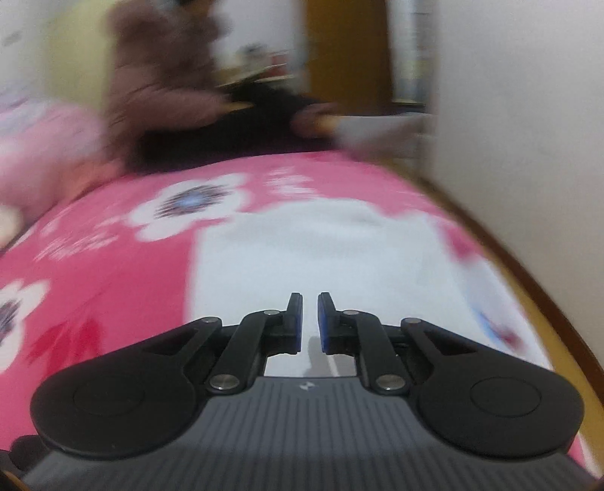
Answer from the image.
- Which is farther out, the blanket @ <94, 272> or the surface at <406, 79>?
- the surface at <406, 79>
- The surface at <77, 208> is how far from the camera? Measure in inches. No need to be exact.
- about 21 in
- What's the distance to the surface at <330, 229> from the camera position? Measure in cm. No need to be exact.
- about 26 cm
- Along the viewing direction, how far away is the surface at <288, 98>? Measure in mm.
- about 673 mm
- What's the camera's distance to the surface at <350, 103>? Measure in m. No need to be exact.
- about 1.93 m
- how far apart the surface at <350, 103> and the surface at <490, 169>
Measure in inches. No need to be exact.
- about 49 in
